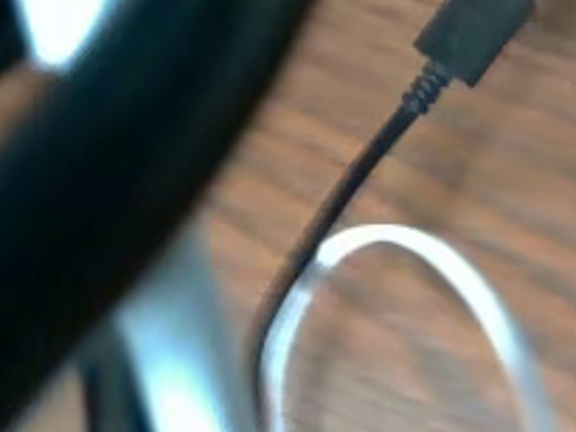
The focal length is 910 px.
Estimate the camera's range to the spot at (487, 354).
8.5in.
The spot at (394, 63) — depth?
9.5in.
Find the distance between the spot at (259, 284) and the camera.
9.4in.
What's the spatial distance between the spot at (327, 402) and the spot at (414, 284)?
1.4in.
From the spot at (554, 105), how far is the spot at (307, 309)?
3.0in.
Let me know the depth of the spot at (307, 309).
9.1in.
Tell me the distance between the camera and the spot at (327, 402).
8.9in.
